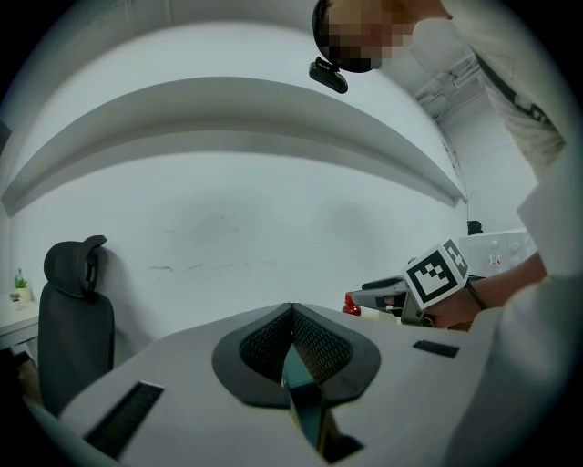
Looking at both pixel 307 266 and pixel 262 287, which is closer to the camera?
pixel 262 287

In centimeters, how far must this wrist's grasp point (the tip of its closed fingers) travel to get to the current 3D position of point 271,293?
29.0

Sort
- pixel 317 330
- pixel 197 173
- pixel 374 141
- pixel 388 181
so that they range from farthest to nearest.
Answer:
1. pixel 388 181
2. pixel 374 141
3. pixel 197 173
4. pixel 317 330

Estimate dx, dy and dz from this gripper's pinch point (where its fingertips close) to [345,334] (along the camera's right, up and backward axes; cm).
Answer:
(2.1, 0.0, 4.8)

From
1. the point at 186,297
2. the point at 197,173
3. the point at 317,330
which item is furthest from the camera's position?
the point at 197,173

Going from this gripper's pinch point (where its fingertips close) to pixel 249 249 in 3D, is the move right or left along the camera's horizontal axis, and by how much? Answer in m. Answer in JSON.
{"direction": "left", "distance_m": 0.123}

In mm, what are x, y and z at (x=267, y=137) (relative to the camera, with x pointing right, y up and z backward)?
(-84, 337, -414)

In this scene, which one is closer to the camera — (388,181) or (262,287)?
(262,287)

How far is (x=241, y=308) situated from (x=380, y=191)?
72.1cm

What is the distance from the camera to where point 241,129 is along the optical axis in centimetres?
38.9

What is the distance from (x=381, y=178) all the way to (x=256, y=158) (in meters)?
0.583

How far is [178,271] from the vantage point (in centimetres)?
29.9

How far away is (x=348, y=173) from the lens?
0.507 metres

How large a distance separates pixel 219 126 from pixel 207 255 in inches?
16.83

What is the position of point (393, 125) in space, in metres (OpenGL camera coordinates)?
(0.450, 0.485, -0.430)

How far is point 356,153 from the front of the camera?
542 mm

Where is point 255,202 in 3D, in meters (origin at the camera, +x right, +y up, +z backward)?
(-0.104, 0.094, -0.382)

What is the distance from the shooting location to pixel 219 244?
1.117ft

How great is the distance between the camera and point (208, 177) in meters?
0.346

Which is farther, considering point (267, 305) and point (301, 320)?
point (267, 305)

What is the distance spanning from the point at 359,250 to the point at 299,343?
0.464 metres

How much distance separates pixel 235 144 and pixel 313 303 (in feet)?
1.856

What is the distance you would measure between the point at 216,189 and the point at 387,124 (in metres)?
0.701

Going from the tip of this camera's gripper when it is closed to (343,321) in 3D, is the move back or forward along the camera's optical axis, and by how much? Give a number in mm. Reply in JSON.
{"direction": "back", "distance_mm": 35}

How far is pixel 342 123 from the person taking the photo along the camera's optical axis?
436 millimetres

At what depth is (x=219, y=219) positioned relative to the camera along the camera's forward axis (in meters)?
0.346

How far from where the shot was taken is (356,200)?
0.504m
